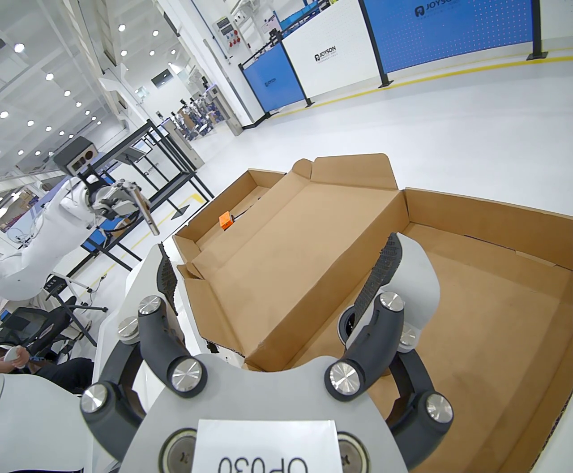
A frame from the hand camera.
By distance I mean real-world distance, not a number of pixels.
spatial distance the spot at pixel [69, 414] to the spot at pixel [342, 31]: 137.7 inches
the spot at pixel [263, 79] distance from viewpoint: 138.7 inches
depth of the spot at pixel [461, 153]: 46.9 inches
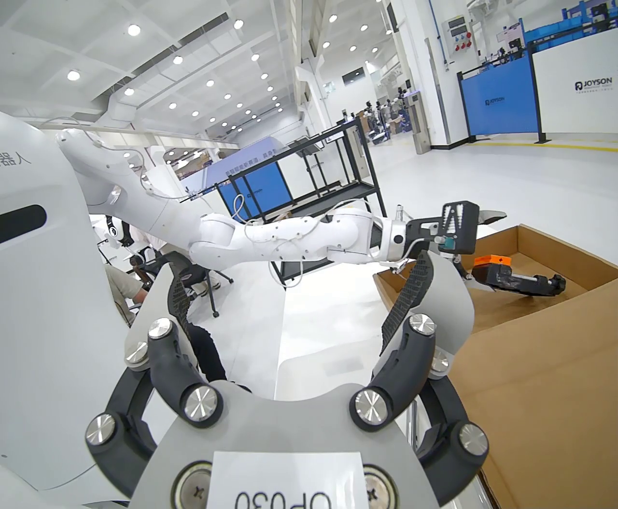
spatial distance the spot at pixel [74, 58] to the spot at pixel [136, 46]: 29.8 inches
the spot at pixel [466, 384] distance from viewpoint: 10.3 inches
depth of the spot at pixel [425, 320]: 3.0 inches
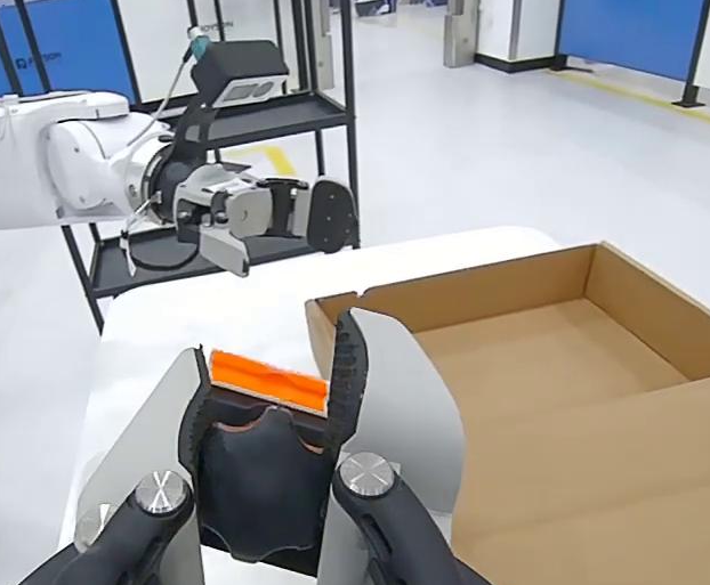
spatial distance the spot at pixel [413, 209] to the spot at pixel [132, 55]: 92.5 inches
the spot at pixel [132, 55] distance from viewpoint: 137.3 inches
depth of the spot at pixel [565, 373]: 21.0 inches
